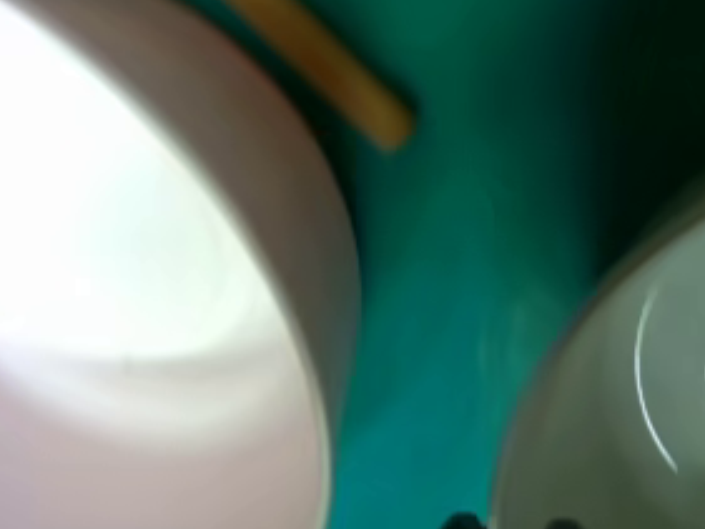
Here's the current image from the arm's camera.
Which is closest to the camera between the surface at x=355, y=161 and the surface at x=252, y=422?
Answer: surface at x=355, y=161
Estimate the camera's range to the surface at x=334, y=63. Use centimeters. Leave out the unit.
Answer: 12.9
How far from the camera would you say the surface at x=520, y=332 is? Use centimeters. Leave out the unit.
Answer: 14.5
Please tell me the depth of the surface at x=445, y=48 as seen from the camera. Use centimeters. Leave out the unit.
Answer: 12.6
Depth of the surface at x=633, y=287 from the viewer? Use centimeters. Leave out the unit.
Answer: 12.3
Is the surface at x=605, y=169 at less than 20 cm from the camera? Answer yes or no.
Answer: yes
